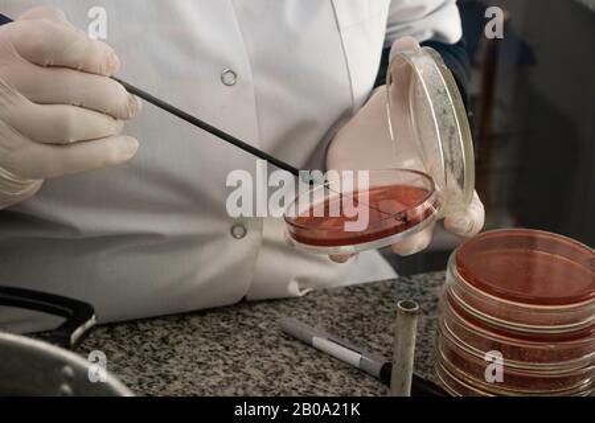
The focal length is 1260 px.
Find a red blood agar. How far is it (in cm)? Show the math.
Location: (380, 210)
Edge pixels: (290, 233), (436, 200)
Apparent size = sqrt((436 - 290)^2 + (233 - 200)^2) = 150 px
Real size: about 8.6 cm
Distance = focal length * real size / apparent size = 1260 * 8.6 / 150 = 72.2 cm
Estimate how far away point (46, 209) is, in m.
0.769
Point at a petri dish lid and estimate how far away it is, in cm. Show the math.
Location: (431, 124)
Edge pixels: (406, 52), (462, 209)
Apparent size = sqrt((462 - 406)^2 + (209 - 52)^2) = 167 px
Real size: about 9.4 cm
Distance = focal length * real size / apparent size = 1260 * 9.4 / 167 = 70.9 cm
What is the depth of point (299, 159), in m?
0.827
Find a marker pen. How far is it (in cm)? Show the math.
Location: (355, 356)
Edge pixels: (279, 321), (446, 395)
Apparent size = sqrt((446 - 279)^2 + (395 - 321)^2) = 183 px
Real size: about 11.0 cm
Distance = focal length * real size / apparent size = 1260 * 11.0 / 183 = 75.7 cm
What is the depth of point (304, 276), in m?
0.855
